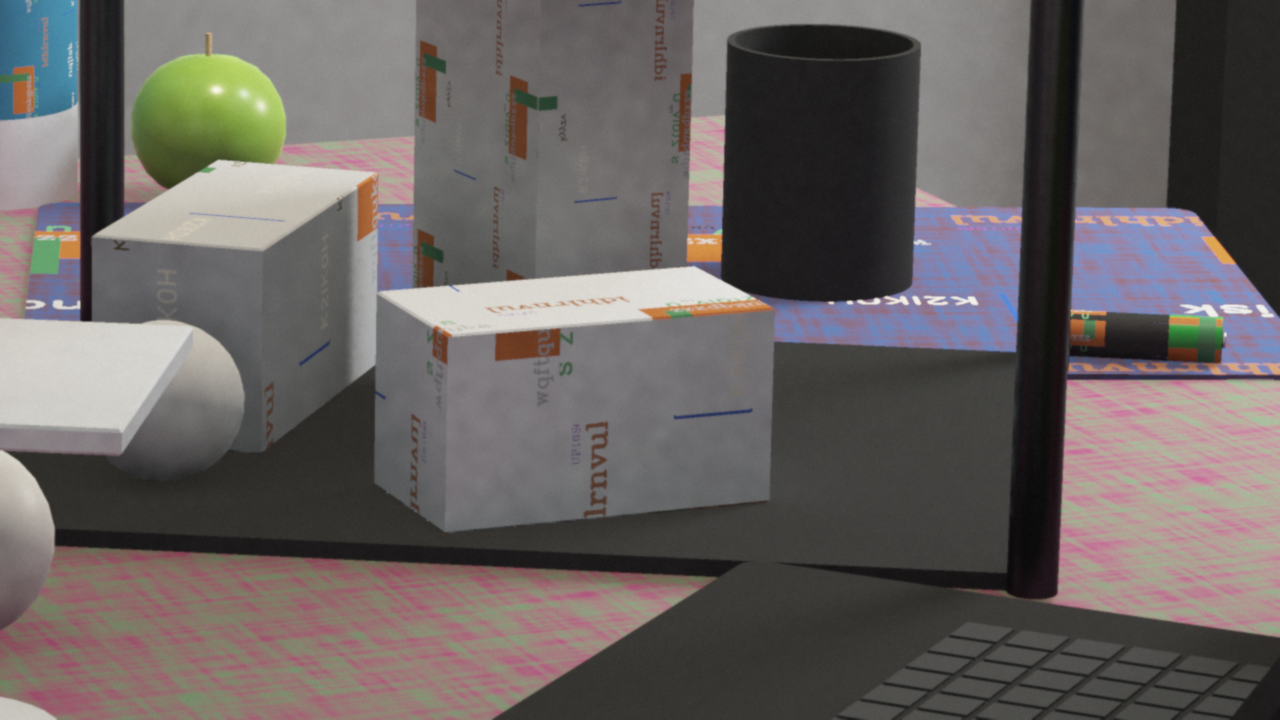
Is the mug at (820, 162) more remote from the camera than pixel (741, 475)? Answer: Yes.
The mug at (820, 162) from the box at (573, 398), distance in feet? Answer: About 1.2 feet.
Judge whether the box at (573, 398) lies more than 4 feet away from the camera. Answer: Yes.
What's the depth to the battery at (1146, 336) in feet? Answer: About 7.1 feet.
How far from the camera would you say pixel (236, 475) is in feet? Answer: About 6.4 feet.
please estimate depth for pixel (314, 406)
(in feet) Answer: About 6.6 feet.
